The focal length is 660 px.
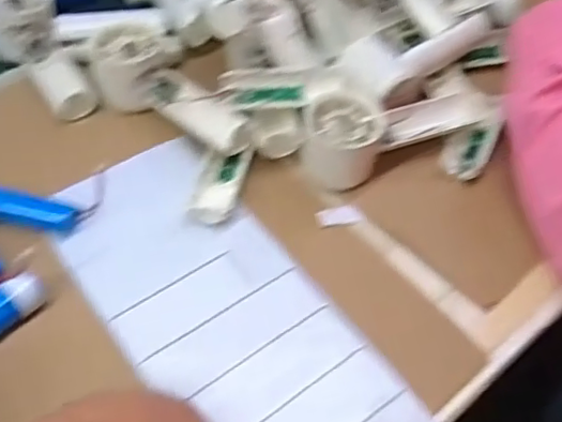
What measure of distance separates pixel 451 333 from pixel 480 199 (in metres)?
0.129

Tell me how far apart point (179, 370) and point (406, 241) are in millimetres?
224

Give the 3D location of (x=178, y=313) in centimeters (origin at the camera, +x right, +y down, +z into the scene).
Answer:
(-6.7, 6.7, 42.9)

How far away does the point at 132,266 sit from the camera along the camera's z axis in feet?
1.469

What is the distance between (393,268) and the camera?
45.7 cm

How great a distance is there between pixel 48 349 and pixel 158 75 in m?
0.233

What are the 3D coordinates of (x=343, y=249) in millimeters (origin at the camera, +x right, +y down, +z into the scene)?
(44, 27, 466)

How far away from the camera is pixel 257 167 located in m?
0.500

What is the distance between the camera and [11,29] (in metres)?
0.547

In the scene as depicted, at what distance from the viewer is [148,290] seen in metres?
0.438

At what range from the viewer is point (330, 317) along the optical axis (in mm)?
429

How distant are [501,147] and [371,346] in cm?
19.6

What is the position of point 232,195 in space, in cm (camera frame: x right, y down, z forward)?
(-3.4, -1.1, 46.9)

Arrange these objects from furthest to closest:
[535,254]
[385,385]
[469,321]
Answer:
1. [535,254]
2. [469,321]
3. [385,385]

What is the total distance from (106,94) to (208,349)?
226 millimetres

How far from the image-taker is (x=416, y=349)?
42.1 cm

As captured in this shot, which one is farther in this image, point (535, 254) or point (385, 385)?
point (535, 254)

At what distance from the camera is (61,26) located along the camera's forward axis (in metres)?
0.570

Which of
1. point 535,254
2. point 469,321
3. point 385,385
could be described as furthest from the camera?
point 535,254

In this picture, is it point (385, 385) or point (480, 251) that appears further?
point (480, 251)

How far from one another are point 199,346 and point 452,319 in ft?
0.560

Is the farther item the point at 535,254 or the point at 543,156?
the point at 535,254

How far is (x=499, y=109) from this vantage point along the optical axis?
528 millimetres
